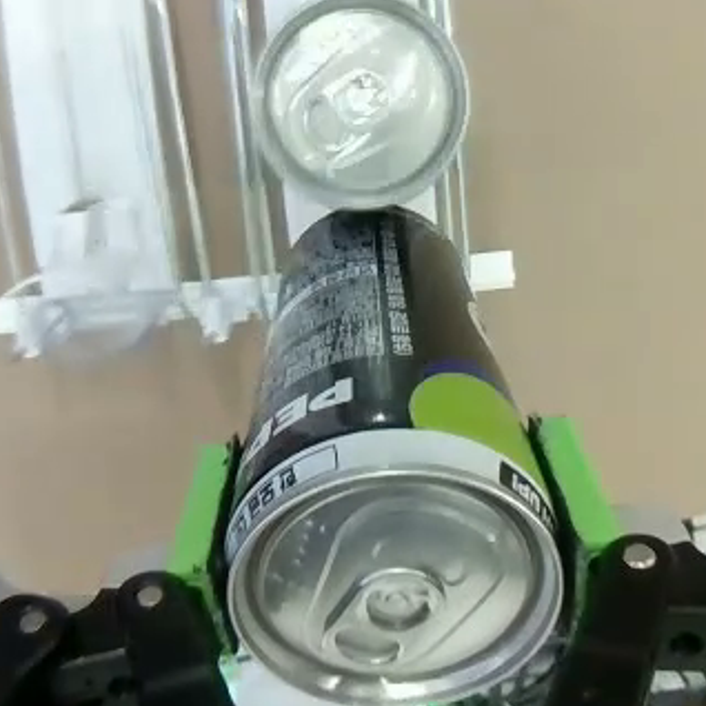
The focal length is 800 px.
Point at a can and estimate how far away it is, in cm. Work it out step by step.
Position in the image: (360, 81)
Edge pixels: (256, 101), (467, 101)
Size in the image = 467 - 256 = 211 px
True size ≈ 5.4 cm
Depth = focal length × true size / size in the image = 800 × 5.4 / 211 = 20.5 cm
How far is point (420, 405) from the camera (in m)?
0.131
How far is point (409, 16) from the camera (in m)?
0.197
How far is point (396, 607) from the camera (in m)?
0.122
